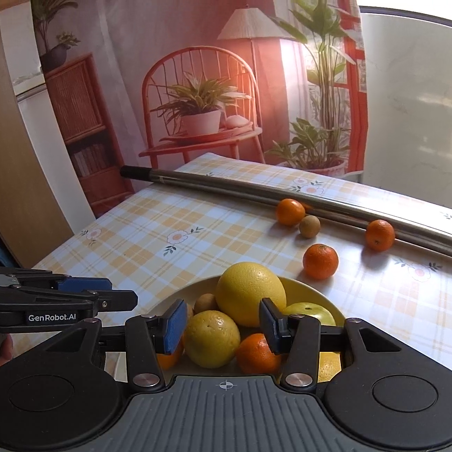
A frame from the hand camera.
Width-wise, the tangerine located at x=290, y=211 comes in at 3.8 cm.
Between the big yellow fruit located at x=210, y=336 and the tangerine located at x=290, y=211, the lens is nearest to the big yellow fruit.
